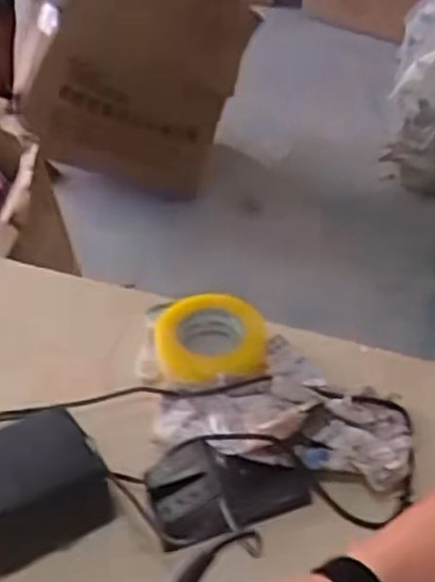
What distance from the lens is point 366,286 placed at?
214.0 centimetres

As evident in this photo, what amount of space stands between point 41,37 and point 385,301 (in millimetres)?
1249

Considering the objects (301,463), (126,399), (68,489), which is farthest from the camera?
(126,399)

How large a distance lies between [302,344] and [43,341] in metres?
0.324

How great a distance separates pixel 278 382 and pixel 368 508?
17.5 centimetres

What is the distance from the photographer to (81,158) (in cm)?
232.0

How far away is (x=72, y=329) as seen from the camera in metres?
0.933

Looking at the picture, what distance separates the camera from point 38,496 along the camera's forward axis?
0.674 metres

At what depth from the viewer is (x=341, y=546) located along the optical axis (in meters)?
0.707

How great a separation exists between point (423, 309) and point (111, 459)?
150.0cm

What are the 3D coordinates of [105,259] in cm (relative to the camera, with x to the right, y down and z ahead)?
(-33.9, -9.3, 224.2)

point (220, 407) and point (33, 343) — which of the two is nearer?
point (220, 407)

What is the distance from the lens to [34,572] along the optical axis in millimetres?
697

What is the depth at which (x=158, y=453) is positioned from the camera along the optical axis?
775mm

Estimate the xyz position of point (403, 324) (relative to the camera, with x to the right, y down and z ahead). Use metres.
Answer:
(0.525, 0.095, 2.088)

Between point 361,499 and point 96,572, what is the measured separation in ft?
0.901

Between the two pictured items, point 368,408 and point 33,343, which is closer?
point 368,408

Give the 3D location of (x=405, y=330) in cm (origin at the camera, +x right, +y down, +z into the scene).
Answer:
(52.8, 11.4, 207.6)

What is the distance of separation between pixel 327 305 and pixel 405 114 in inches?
27.76

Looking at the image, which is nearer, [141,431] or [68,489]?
[68,489]

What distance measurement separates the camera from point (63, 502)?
69.0 centimetres

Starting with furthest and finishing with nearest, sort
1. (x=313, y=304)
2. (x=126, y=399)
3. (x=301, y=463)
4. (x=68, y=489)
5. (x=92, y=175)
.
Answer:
(x=92, y=175) → (x=313, y=304) → (x=126, y=399) → (x=301, y=463) → (x=68, y=489)

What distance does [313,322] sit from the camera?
6.943 ft
